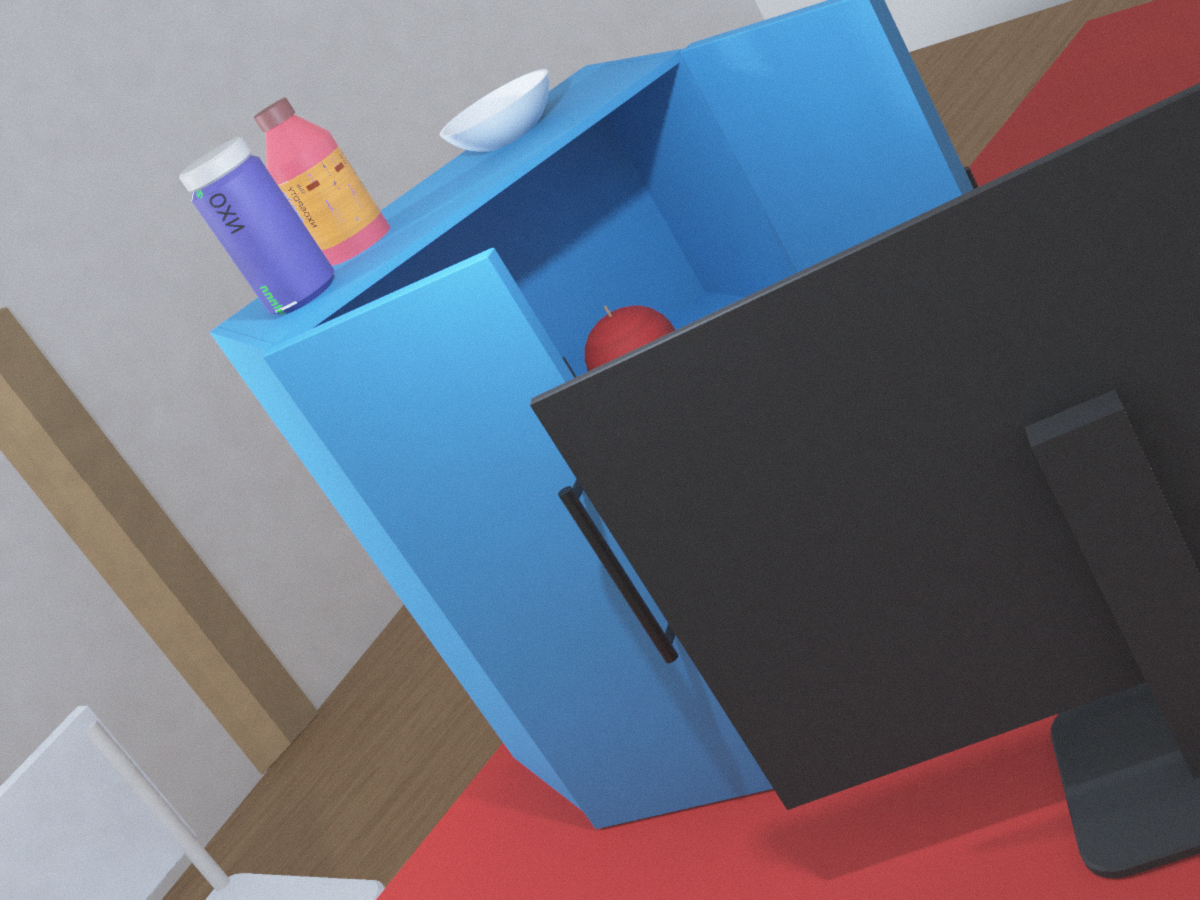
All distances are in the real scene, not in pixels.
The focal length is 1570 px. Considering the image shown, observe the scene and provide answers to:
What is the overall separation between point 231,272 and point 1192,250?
3439 mm

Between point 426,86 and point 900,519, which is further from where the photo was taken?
point 426,86

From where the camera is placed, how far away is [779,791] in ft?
3.529

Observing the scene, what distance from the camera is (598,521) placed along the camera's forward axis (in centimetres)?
112.8

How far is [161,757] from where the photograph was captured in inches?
145.15

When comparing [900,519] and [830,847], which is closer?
[900,519]

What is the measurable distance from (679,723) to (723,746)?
0.039 metres

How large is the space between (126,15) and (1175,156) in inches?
139.47

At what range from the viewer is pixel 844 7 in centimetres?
111.1

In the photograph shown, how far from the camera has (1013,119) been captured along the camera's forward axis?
2186mm

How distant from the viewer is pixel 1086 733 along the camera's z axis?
1090 millimetres

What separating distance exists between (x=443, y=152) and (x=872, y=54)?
3.667 metres

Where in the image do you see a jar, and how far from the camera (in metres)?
[258,227], 1.158 metres

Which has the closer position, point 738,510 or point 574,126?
point 738,510

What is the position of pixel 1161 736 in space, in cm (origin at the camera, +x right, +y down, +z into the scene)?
(37.6, 19.2, 105.1)

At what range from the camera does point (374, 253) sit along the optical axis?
121.4 centimetres

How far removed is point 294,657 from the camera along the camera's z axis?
401.0 centimetres

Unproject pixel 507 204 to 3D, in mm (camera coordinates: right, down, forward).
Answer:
(-82, -218, 1391)

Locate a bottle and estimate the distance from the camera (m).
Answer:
(320, 183), 1.219 m
